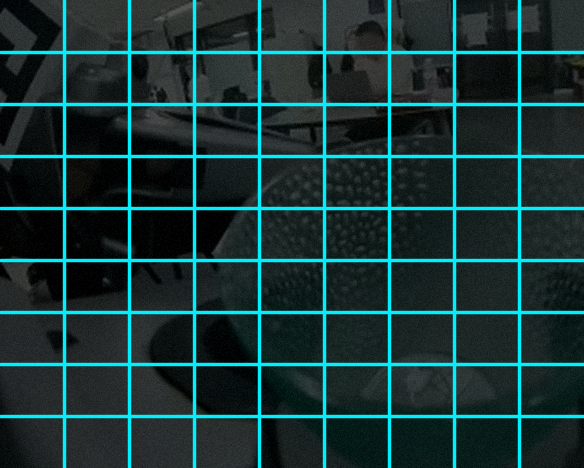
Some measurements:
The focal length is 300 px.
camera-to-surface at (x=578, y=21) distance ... 2.38 metres
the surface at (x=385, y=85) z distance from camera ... 1.74 metres
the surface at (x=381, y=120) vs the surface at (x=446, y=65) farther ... the surface at (x=446, y=65)
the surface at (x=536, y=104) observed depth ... 3.10 metres
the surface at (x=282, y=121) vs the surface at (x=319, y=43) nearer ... the surface at (x=282, y=121)
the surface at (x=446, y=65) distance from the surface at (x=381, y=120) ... 4.03 metres
